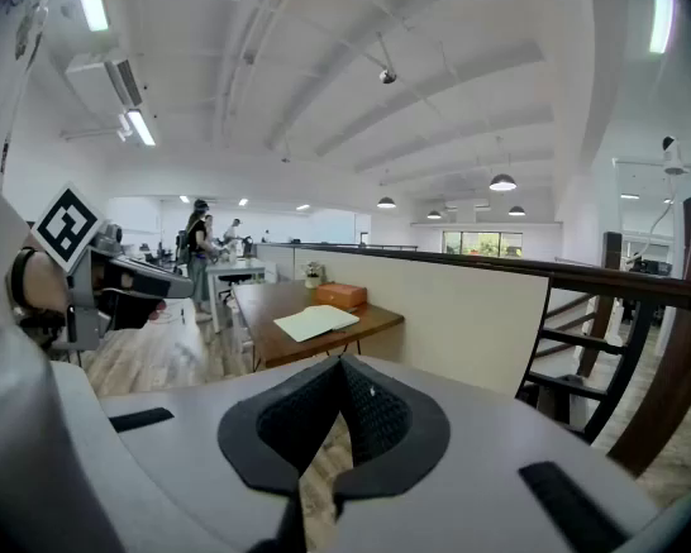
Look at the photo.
[request] Taking depth into account, what's the distance between the spot at (x=333, y=137) and the notebook seen at (x=315, y=323)? Measure in meters.
[reply] That's roughly 4.62 m.
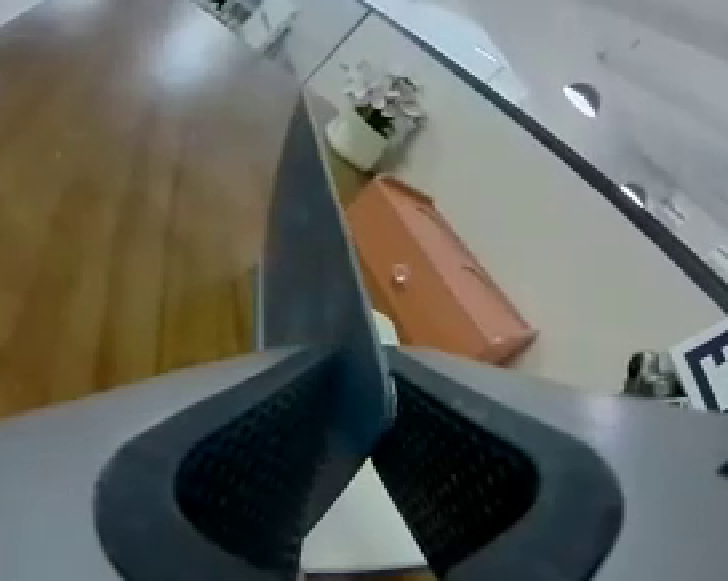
[request] Taking depth into account, what's the distance between the spot at (x=268, y=35) and the spot at (x=641, y=379)? Measure in meters.
[reply] That's roughly 1.29 m.
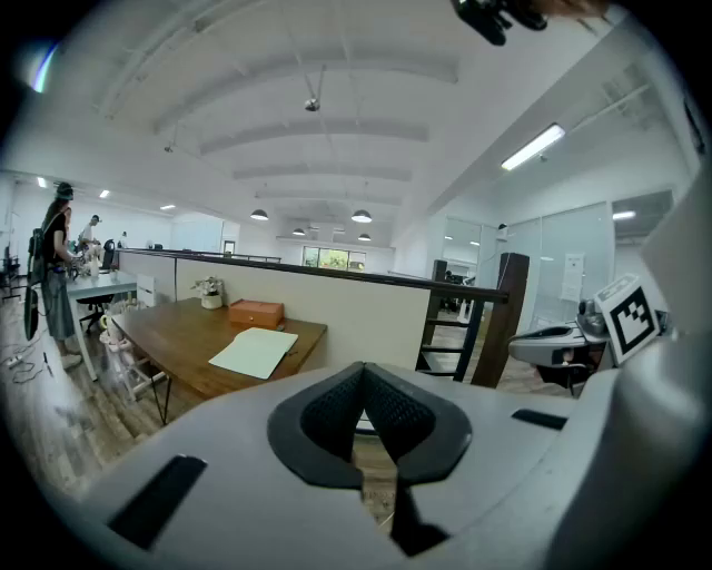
[request] Taking depth into account, what's the distance between the notebook seen at (x=254, y=352) and the spot at (x=268, y=159)? Measure in meters.
[reply] That's roughly 4.78 m.
